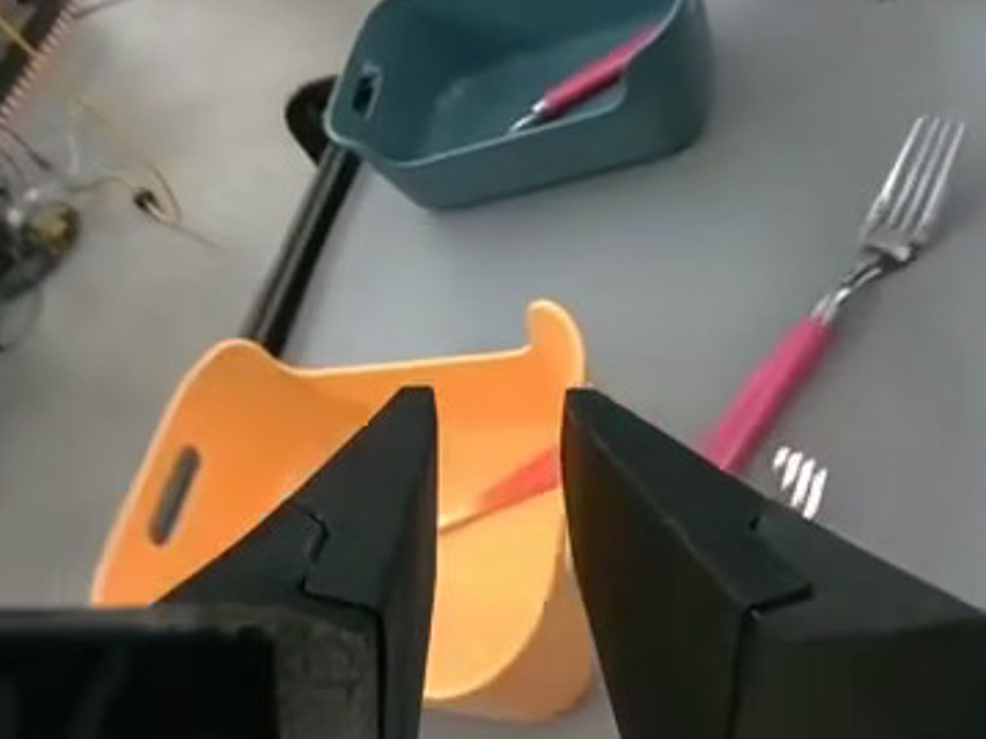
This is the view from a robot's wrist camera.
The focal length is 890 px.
How far to the left or right of where the gripper is pointing is the pink-handled fork at x=591, y=70 in centimetres? No need to be exact.
Answer: right: 9 centimeters
fingertips to the pink-handled fork at x=591, y=70, forward component along the approach axis only in centimetres? No need to be exact.
Answer: roughly 43 centimeters
tcp to the orange bin at x=501, y=589 along the approach axis, how far
Measure in centimetres. No need to be exact.
Answer: roughly 19 centimeters
